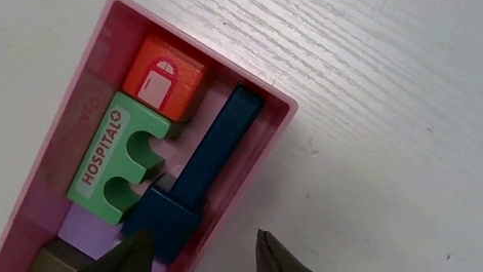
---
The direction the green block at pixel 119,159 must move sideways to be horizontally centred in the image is right.
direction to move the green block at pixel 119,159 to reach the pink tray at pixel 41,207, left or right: left
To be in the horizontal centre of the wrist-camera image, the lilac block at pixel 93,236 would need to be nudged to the right.
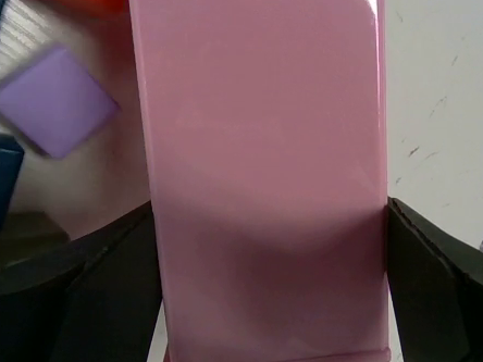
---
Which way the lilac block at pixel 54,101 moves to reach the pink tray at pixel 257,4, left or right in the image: right.
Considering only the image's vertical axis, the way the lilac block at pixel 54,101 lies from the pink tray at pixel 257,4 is down.
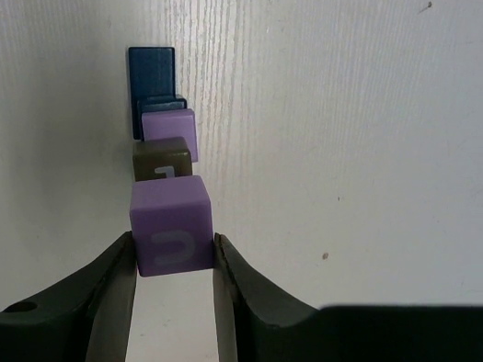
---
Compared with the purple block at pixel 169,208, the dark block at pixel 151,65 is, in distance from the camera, farther.
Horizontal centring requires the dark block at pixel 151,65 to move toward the right.
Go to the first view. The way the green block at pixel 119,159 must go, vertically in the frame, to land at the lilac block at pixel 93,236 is down.
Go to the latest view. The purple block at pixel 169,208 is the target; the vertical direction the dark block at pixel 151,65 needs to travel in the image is down.
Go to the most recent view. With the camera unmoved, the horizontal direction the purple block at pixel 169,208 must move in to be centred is right.
